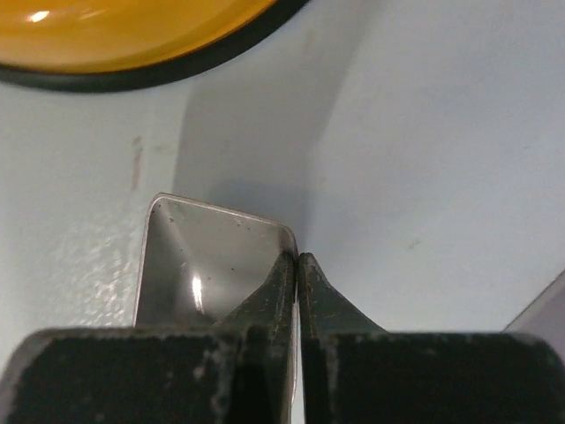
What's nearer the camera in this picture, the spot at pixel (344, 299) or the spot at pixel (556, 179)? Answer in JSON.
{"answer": "spot at pixel (344, 299)"}
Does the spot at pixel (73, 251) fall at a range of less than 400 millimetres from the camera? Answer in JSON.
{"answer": true}
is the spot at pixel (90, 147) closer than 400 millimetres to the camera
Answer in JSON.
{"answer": true}
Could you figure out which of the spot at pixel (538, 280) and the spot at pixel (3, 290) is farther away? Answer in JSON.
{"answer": "spot at pixel (538, 280)"}
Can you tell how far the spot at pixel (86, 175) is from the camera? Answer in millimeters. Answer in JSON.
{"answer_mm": 160}
